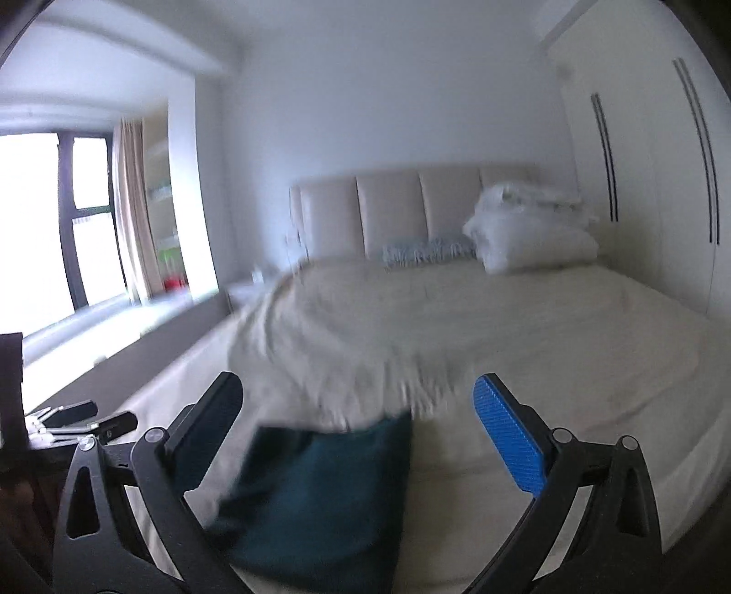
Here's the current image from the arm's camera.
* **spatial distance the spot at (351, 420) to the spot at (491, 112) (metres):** 2.27
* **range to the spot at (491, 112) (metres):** 1.66
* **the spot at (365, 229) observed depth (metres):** 2.02
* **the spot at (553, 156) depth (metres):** 1.60
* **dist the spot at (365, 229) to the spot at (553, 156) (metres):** 1.62
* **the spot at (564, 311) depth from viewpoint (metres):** 0.75
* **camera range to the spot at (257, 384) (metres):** 0.67
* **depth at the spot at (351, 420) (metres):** 0.51
